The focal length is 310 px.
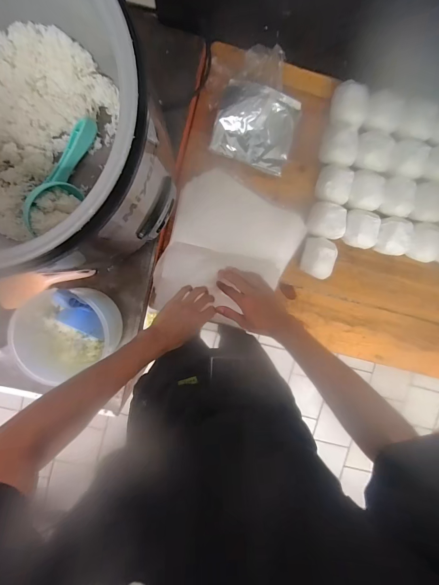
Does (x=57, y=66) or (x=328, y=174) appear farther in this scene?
(x=328, y=174)

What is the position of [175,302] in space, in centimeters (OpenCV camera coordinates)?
(-8.4, 1.9, 58.1)

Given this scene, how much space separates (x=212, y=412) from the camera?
1.417ft

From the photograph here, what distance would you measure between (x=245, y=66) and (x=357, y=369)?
50.82 inches

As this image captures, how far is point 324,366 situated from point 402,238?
0.367 m

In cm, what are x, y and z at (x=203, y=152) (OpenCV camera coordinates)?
(-3.5, -30.0, 65.7)

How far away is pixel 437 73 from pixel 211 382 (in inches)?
27.86

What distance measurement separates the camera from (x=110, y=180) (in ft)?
1.040

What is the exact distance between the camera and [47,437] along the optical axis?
354 mm

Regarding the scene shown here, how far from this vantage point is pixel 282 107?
623 mm

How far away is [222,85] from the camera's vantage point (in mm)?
626

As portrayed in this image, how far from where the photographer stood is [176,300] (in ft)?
1.909

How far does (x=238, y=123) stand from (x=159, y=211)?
29.6 cm

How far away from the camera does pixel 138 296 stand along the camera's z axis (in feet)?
2.109

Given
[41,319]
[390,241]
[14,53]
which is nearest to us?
[14,53]

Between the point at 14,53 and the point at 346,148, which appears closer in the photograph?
the point at 14,53

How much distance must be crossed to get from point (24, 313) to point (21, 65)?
1.324 feet

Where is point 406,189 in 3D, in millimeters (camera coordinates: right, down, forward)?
(399, -220, 654)

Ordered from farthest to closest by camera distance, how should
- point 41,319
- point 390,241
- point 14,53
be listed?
1. point 390,241
2. point 41,319
3. point 14,53

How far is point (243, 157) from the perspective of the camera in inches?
25.98

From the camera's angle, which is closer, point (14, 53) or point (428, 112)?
point (14, 53)

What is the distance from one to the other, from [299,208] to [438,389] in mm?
1300

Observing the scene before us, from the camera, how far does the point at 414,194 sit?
0.666 meters
